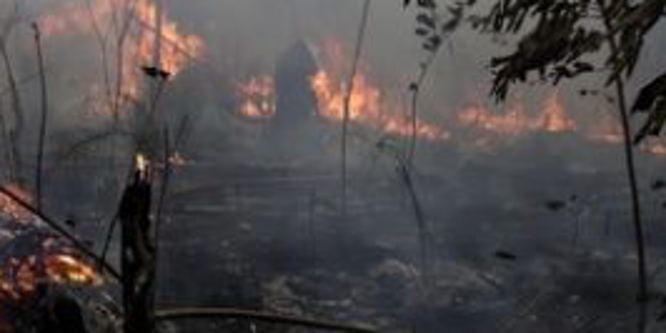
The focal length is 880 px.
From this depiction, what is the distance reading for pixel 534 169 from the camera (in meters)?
15.7

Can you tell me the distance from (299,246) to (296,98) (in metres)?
7.00

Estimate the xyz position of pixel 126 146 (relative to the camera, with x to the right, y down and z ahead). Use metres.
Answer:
(-3.59, -0.35, 15.34)

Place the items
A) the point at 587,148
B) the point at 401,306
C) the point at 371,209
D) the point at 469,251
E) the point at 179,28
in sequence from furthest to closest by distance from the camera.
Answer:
the point at 179,28 > the point at 587,148 > the point at 371,209 > the point at 469,251 > the point at 401,306

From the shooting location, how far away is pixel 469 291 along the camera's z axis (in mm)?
8277

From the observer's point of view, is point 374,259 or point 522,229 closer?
point 374,259

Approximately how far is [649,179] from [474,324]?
8.52 m

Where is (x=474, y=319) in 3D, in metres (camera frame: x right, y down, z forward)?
(1.22, 1.31, 7.56)

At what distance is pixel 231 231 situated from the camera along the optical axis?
10405 mm

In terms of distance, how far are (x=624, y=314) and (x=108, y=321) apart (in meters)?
5.36

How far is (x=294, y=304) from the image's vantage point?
7.85 m

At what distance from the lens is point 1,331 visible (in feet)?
16.1

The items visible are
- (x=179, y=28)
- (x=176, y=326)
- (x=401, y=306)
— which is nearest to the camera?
(x=176, y=326)

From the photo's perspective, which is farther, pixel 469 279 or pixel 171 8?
pixel 171 8

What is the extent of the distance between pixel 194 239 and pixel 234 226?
2.50ft

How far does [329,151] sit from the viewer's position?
53.4 feet

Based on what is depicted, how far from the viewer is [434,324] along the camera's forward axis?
7429 mm

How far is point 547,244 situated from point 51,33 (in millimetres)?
14728

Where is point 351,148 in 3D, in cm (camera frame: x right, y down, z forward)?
(37, -34, 1706)

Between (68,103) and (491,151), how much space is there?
31.7ft

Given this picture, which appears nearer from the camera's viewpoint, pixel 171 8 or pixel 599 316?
pixel 599 316

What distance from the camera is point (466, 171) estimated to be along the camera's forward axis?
15.0 m

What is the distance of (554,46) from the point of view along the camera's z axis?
3359 mm
